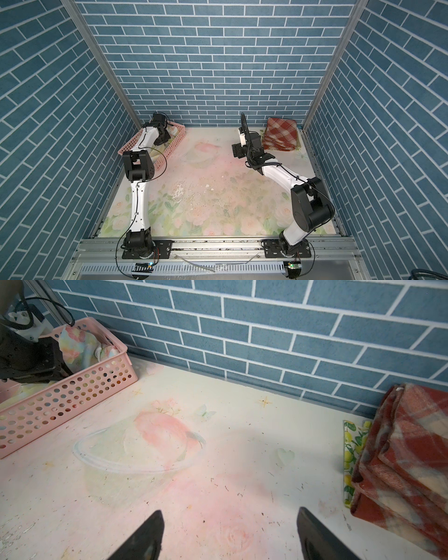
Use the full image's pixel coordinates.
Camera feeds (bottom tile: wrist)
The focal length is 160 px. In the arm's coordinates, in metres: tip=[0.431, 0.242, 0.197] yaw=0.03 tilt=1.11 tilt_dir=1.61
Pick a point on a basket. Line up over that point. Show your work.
Basket: pixel (72, 401)
Where the gripper would land: (229, 537)
Offset right in the picture ~ -0.342 m
Offset up in the picture ~ 0.238 m
Picture right, in the arm's axes = (cos(yaw), sin(yaw)) = (cos(0.03), sin(0.03)) = (1.000, 0.030)
Picture up, in the arm's axes = (-sin(yaw), cos(yaw)) = (-0.030, 1.000)
Move = offset right * picture right + offset up * picture up = -0.342 * (1.000, 0.030) + 0.238 * (-0.030, 1.000) = (-0.349, 0.228) m
New position = tip + move = (0.431, 0.242) + (-0.349, 0.228) = (0.082, 0.470) m
Length of the move = sqrt((-0.349)**2 + 0.228**2) = 0.417 m
Lined up before moving (within 0.02 m)? 0.417 >= 0.02, so no
